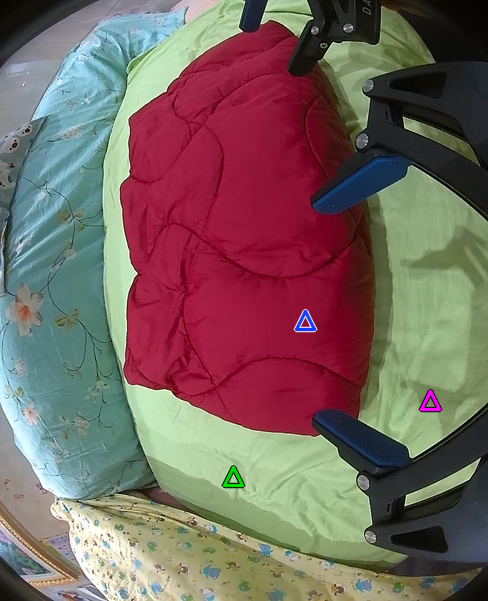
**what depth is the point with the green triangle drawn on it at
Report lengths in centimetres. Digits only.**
35.5

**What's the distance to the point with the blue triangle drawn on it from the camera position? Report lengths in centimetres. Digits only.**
16.1

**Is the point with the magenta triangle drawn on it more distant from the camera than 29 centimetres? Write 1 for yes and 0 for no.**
0

